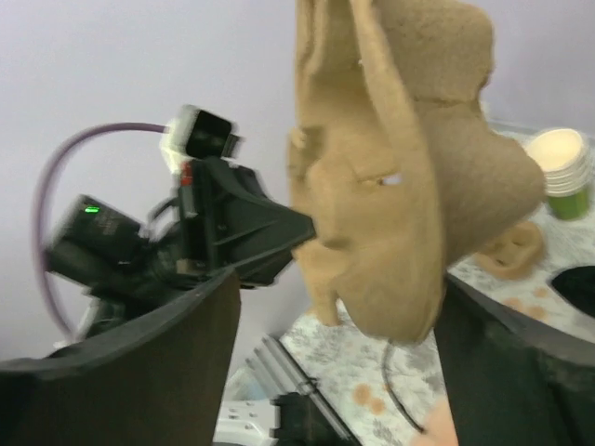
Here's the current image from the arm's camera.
Looking at the spot at (532, 350) and the spot at (185, 357), the camera sits closer to the spot at (532, 350).
The distance separating the spot at (245, 160) and the spot at (133, 254) is roughly 48 centimeters.
The estimated depth of the spot at (133, 254) from the camera is 35 centimeters.
The spot at (123, 62) lies at a distance from the spot at (72, 51) of about 7 centimeters.
From where the picture was taken, the spot at (123, 62) is about 66 centimeters away.
Between the spot at (119, 79) and the spot at (245, 160), the one that comes first in depth is the spot at (119, 79).
